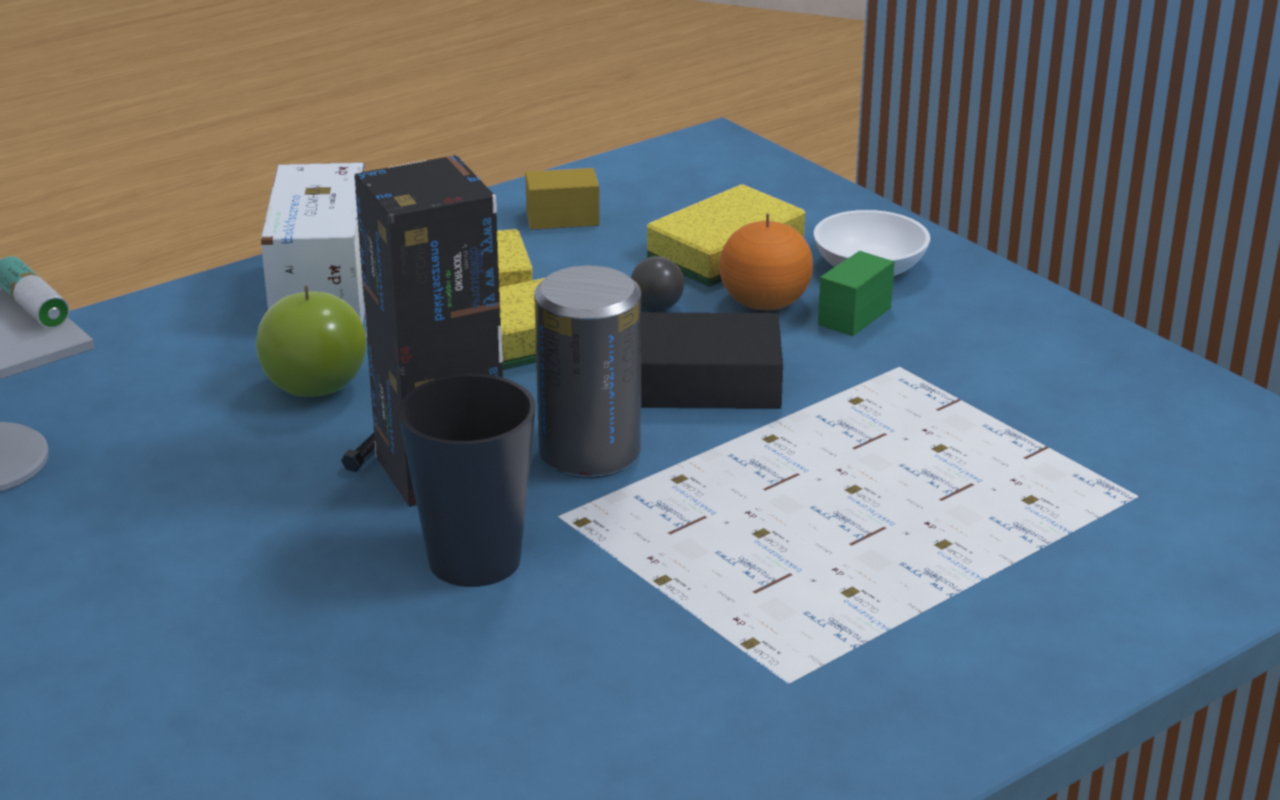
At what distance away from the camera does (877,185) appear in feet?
6.315

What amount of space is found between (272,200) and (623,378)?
1.156 ft

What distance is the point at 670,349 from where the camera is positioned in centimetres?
135.8

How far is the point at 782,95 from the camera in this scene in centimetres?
397.0

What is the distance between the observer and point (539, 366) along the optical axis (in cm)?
126.1

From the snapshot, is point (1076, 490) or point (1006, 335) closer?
point (1076, 490)

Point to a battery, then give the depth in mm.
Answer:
[32,293], 1241 mm

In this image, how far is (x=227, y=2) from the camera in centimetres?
443.0

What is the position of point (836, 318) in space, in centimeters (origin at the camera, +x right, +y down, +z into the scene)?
(14.1, -5.8, 144.7)

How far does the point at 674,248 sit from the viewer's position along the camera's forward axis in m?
1.523

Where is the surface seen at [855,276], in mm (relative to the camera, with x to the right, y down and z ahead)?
(154, -88, 1441)

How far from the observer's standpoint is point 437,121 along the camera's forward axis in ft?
12.654

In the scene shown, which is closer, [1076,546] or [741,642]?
[741,642]

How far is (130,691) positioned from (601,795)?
0.271 meters

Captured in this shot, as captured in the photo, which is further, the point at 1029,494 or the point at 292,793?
the point at 1029,494

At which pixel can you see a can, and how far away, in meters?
(588, 370), 1.240 meters

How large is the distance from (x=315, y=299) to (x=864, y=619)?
17.30 inches

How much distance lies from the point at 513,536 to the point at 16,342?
0.330 m

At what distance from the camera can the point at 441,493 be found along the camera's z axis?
3.756 feet
